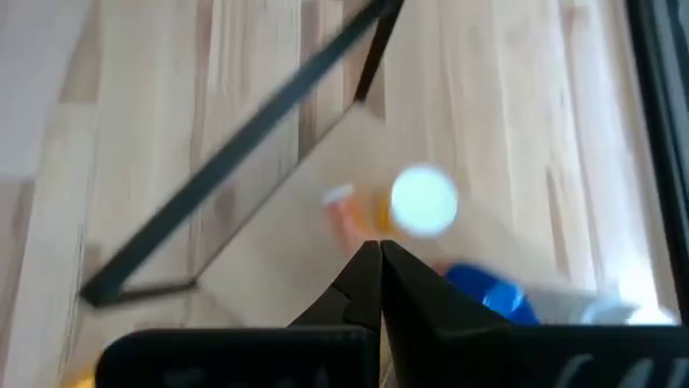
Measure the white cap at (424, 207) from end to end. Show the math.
Actual size ≈ 4.8 cm
Edge pixels: (424, 164), (424, 236)
Apparent size = 236 − 164 = 72 px
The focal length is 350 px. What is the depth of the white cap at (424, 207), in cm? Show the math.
Depth = focal length × actual size / apparent size = 350 × 4.8 / 72 = 23.3 cm
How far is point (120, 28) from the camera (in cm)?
32.5
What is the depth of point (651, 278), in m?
0.370
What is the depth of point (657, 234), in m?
0.381
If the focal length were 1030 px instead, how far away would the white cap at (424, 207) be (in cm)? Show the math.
Depth = focal length × actual size / apparent size = 1030 × 4.8 / 72 = 68.7 cm
